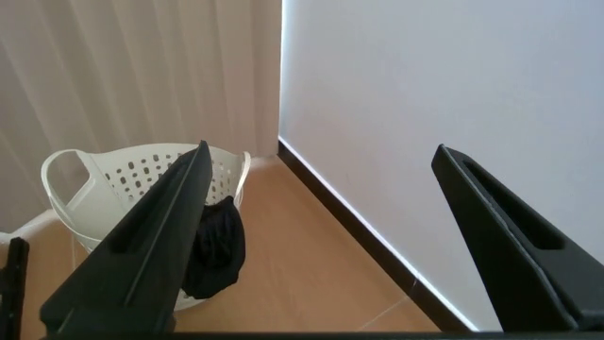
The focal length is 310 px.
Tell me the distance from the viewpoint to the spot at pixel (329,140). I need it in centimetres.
101.7 centimetres

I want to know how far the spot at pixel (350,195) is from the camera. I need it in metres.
1.002 metres

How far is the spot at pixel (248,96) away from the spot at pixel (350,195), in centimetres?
53.6 centimetres

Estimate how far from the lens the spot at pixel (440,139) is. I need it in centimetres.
65.9 centimetres

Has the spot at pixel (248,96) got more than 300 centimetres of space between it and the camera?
nope

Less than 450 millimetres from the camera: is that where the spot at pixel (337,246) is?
nope

